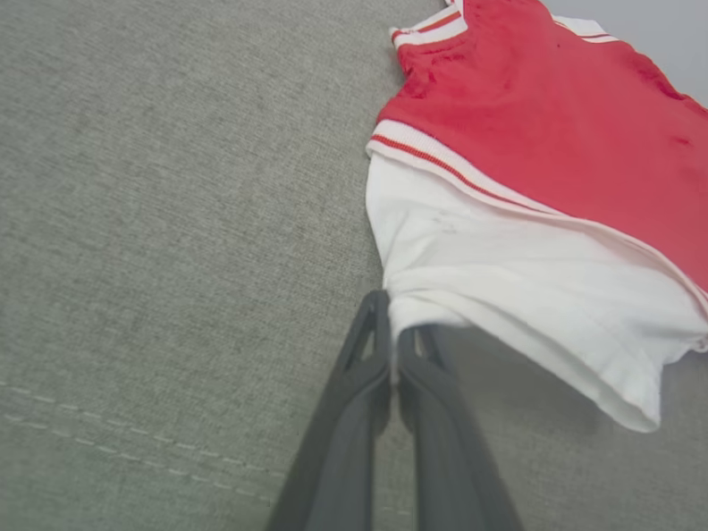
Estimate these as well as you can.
point (39, 54) camera range = 17.1 centimeters.
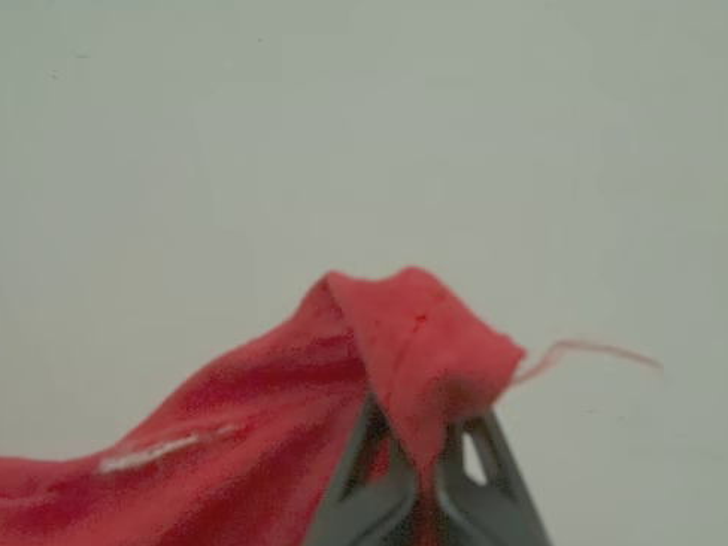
point (170, 300) camera range = 30.4 centimeters.
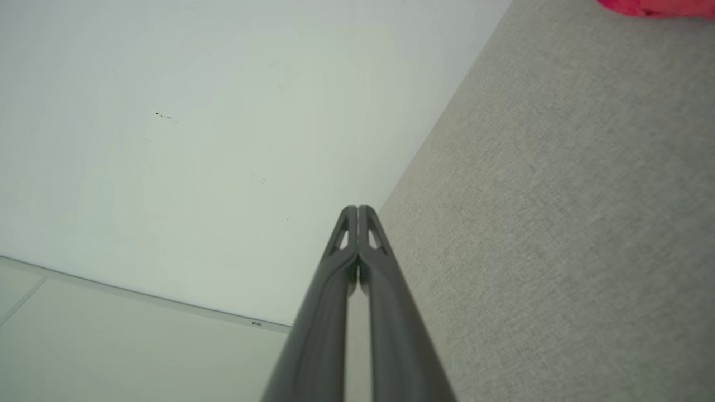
point (658, 145) camera range = 12.3 centimeters.
